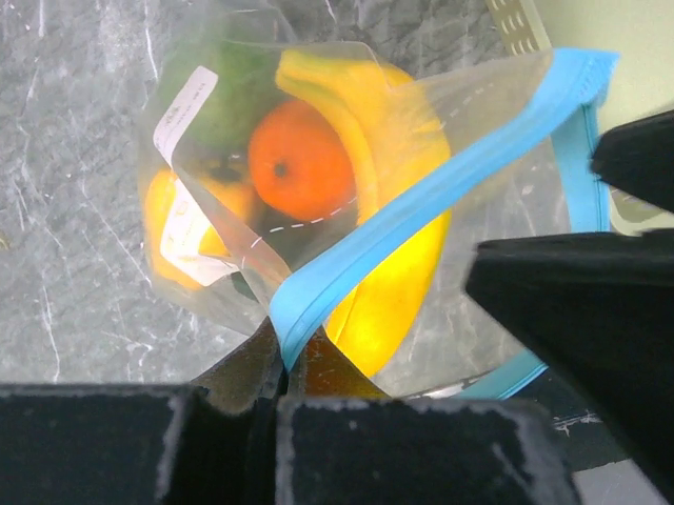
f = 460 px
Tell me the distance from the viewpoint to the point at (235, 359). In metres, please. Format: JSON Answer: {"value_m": 0.092}
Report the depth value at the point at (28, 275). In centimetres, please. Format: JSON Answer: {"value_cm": 36.9}
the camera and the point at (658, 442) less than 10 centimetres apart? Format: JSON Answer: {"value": true}
